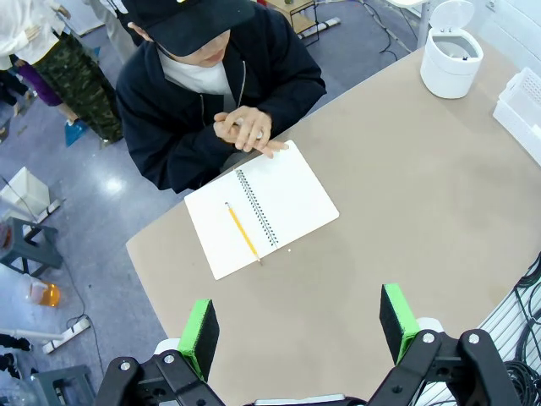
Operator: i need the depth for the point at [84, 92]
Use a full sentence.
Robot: The depth of the point at [84, 92] is 59.9 inches.
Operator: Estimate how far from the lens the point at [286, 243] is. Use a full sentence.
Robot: By my estimate, the point at [286, 243] is 23.7 inches from the camera.
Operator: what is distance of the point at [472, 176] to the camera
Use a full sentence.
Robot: Along the camera's viewing axis, the point at [472, 176] is 22.4 inches out.
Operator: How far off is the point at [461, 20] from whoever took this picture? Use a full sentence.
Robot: Seen from the camera, the point at [461, 20] lies at a depth of 20.6 inches.
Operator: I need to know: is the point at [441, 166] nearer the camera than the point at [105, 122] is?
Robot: Yes
